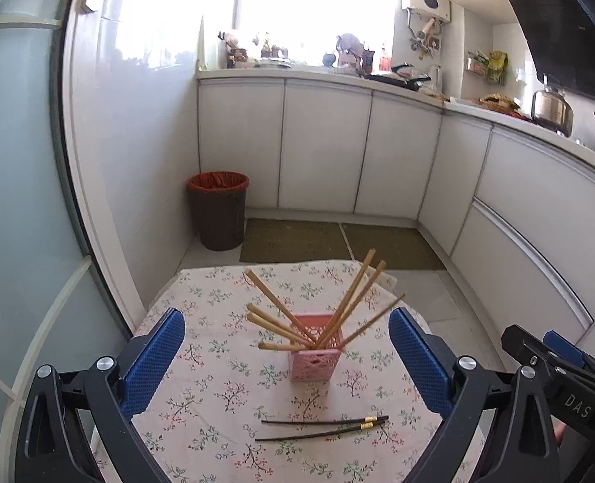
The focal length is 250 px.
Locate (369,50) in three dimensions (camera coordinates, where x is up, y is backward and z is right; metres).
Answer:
(1.295, -1.292, 0.503)

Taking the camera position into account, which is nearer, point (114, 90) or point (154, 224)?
point (114, 90)

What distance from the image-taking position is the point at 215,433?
0.902ft

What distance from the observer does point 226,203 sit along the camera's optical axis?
0.972 meters

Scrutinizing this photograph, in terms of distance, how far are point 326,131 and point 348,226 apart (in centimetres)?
53.6

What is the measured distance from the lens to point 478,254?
0.836 meters

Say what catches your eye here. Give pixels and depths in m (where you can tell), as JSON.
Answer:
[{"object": "pink perforated holder", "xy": [314, 363], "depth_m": 0.344}, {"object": "floral tablecloth", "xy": [215, 382], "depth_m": 0.351}, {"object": "glass door", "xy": [10, 219]}, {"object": "red liner", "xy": [219, 180], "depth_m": 1.111}]

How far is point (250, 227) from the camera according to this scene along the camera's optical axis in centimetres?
126.4

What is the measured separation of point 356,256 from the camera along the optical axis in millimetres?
1146

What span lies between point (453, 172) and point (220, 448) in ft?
4.210

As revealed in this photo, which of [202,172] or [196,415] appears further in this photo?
[202,172]

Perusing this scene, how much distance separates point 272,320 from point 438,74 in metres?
1.788

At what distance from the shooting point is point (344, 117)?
1045mm

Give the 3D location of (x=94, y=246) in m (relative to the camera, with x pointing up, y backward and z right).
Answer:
(-0.008, -0.297, -0.315)

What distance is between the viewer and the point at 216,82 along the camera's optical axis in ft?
3.026

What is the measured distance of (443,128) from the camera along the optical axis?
1.032 m

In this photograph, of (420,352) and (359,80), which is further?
(359,80)

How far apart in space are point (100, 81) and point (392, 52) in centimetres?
171.0
